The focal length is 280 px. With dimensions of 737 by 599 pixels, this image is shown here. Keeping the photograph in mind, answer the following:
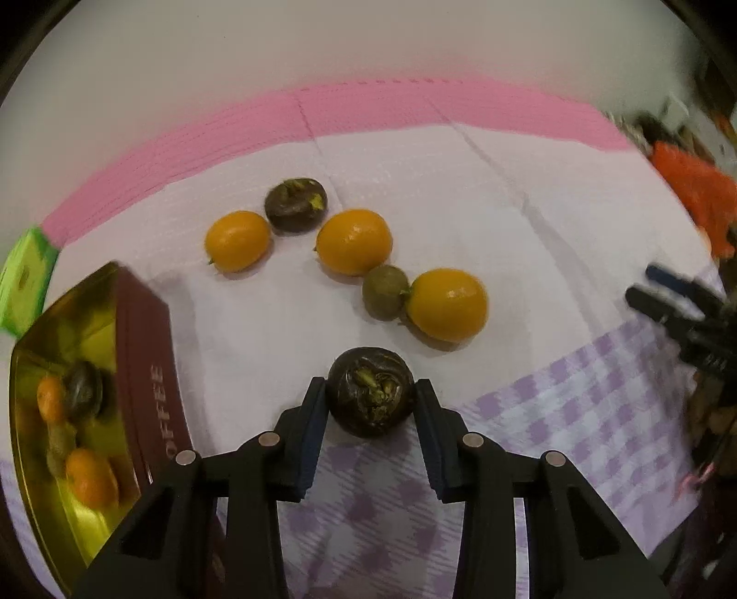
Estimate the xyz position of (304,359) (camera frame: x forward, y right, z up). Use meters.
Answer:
(0.158, -0.037, -0.027)

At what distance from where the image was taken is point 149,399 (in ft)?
0.37

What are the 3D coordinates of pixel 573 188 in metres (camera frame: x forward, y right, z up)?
(0.222, 0.218, 0.131)

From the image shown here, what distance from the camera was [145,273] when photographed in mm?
185

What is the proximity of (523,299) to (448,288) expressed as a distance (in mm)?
74

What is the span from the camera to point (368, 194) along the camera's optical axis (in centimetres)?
21.1

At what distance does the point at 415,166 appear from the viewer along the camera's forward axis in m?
0.23

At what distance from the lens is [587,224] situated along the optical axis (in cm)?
20.2

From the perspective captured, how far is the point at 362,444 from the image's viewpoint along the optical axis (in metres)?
0.14

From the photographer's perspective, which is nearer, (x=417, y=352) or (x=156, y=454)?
(x=156, y=454)

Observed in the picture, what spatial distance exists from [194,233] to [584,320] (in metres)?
0.32

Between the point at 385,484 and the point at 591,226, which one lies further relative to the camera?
the point at 591,226

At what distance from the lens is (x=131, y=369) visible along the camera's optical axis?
4.15 inches

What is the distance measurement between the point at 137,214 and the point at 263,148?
0.16 metres

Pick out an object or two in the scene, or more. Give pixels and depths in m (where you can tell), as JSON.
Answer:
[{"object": "green box", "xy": [23, 281]}, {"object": "maroon wall", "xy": [138, 350], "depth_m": 0.118}, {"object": "dark brown wrinkled fruit", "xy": [371, 399], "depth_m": 0.107}]

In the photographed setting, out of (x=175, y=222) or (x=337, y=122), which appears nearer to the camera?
(x=175, y=222)

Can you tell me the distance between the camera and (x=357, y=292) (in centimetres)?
17.5

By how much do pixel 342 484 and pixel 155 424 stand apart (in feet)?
0.34
